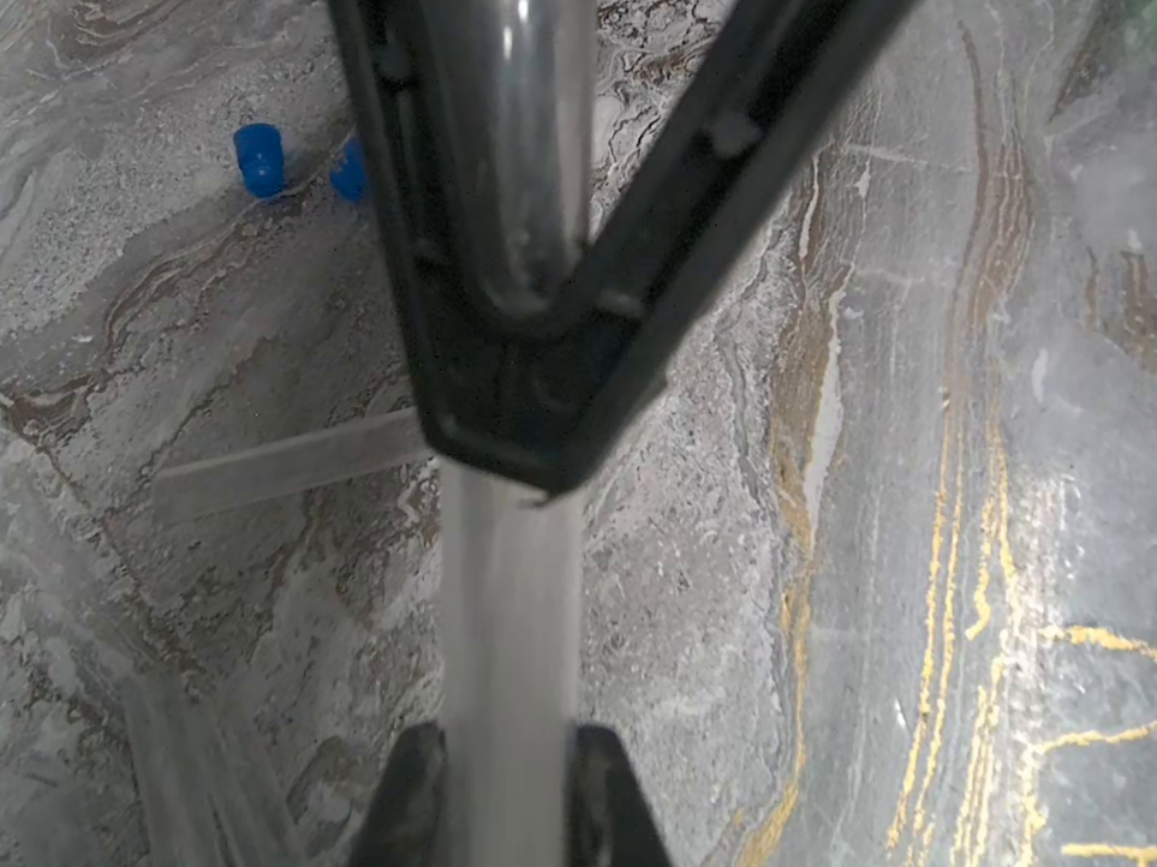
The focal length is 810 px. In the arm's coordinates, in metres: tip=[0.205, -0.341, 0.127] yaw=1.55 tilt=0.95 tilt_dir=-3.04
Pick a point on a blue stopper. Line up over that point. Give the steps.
Blue stopper: pixel (255, 139)
Going straight down, the gripper lands at: (525, 778)
Offset right in the image: about -0.109 m
Offset up in the image: about 0.180 m
Image right, in the arm's axes = (cos(yaw), sin(yaw)) = (cos(1.55), sin(1.55)) = (0.021, 1.000)
Image up, in the arm's axes = (-sin(yaw), cos(yaw)) = (-1.000, 0.021)
Move = offset right * image right + offset up * image up = -0.109 * (0.021, 1.000) + 0.180 * (-1.000, 0.021) = (-0.182, -0.105) m
Goal = tip + move = (0.205, -0.341) + (-0.182, -0.105) = (0.023, -0.446) m
Distance to move = sqrt((-0.182)^2 + (-0.105)^2) = 0.210 m
Lined up to begin with (within 0.02 m)? 0.210 >= 0.02, so no
